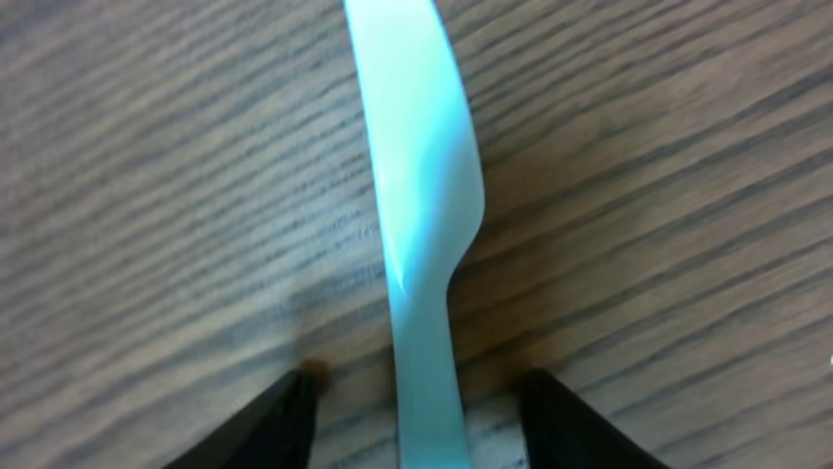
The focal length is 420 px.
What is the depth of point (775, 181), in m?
0.09
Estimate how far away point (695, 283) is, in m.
0.09
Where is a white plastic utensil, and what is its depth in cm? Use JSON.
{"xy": [421, 132], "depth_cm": 8.6}
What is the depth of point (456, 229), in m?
0.09
